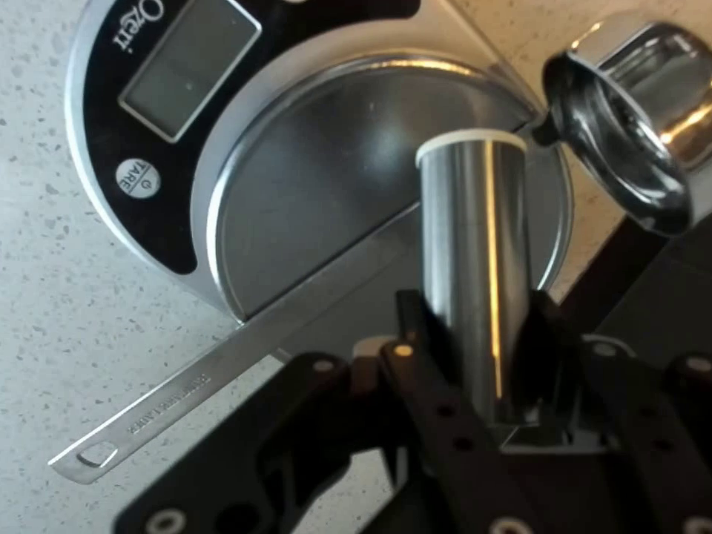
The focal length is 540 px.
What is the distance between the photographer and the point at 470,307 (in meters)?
0.151

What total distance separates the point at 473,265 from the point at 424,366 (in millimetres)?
45

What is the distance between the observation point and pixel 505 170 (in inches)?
6.23

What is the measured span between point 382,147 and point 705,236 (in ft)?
0.569

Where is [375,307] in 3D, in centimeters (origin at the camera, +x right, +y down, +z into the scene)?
(0.8, 1.7, 22.4)

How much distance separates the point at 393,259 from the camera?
0.699 feet

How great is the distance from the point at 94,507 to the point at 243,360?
0.560ft

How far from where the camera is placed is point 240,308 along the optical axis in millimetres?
218

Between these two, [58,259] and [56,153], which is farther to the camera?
[58,259]

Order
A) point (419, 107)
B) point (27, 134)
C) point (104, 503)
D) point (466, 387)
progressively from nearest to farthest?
point (466, 387) → point (419, 107) → point (27, 134) → point (104, 503)

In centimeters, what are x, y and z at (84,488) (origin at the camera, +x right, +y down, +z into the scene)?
(-15.2, 12.4, 30.9)

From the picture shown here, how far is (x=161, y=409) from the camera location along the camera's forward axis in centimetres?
23.4

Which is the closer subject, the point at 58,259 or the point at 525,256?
the point at 525,256

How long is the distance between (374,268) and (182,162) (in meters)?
0.082

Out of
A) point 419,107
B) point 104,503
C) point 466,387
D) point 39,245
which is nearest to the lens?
point 466,387

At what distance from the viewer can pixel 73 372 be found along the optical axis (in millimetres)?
269

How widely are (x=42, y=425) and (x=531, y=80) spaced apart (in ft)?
0.947

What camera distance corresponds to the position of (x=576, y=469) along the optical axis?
91 millimetres

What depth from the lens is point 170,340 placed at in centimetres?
26.7

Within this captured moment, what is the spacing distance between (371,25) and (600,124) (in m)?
0.083

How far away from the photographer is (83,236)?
23.5 centimetres

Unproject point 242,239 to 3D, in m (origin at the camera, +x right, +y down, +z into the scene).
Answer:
(-0.042, -0.010, 0.204)

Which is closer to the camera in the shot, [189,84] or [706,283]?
[189,84]
